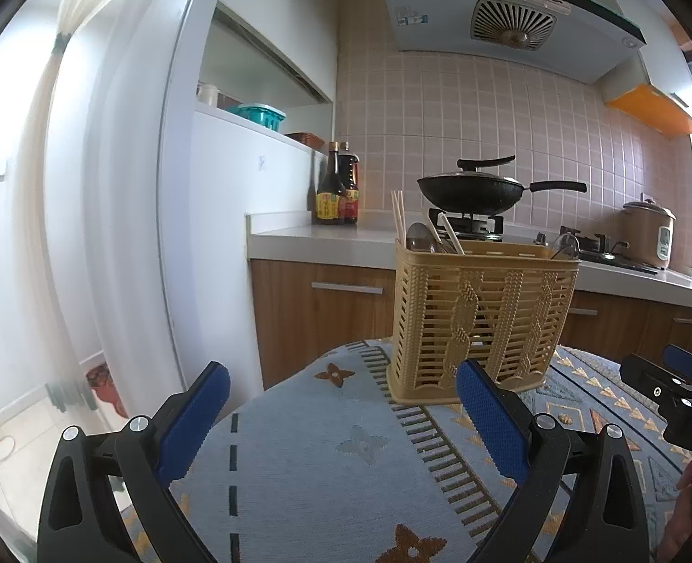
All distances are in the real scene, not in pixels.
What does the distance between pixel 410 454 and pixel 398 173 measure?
3.345 ft

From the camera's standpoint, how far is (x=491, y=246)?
0.28 meters

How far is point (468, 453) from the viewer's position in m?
0.18

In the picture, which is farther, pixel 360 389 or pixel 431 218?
pixel 431 218

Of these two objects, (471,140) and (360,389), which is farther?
(471,140)

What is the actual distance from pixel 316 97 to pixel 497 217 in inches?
31.33

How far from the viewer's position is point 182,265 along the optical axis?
0.40 metres

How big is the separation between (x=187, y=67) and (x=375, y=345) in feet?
1.74

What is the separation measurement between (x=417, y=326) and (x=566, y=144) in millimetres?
1193

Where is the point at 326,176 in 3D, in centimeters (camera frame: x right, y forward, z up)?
(-6.1, 87.1, 33.8)

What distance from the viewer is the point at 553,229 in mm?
909

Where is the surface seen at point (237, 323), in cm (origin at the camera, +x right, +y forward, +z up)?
(-23.6, 57.9, -9.0)

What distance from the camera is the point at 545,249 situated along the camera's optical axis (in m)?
0.27

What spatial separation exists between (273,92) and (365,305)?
2.841ft

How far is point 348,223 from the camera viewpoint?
95.2 centimetres

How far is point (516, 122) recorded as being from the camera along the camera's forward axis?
0.85 metres

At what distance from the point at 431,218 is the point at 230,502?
0.81m

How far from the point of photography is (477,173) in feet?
2.03

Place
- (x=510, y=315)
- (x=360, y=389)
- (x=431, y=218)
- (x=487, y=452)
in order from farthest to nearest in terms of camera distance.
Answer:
(x=431, y=218)
(x=360, y=389)
(x=510, y=315)
(x=487, y=452)

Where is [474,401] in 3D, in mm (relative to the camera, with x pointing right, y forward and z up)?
(49, 92, -45)

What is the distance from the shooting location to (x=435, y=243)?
262mm

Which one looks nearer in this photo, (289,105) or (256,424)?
(256,424)

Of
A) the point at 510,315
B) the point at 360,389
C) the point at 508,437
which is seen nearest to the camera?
the point at 508,437
